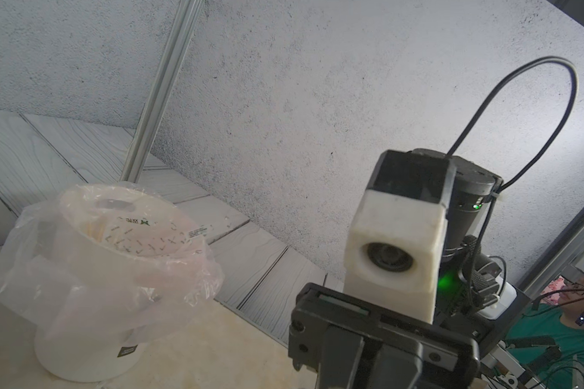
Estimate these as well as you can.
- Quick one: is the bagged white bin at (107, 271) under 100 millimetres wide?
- No.
